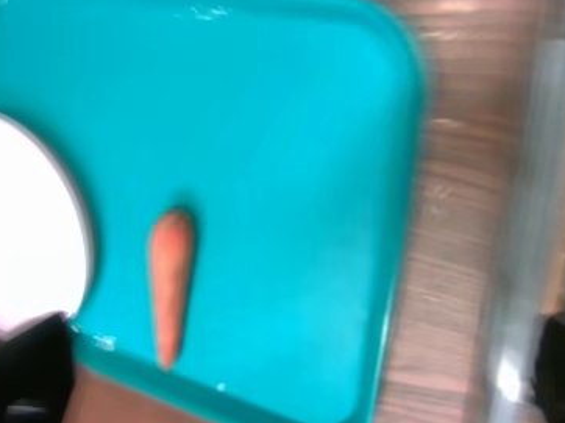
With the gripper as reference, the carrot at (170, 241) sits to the left.
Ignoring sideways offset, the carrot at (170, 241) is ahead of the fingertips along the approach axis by 20 cm.
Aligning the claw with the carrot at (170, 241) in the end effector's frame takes 9 cm left and 12 cm down.
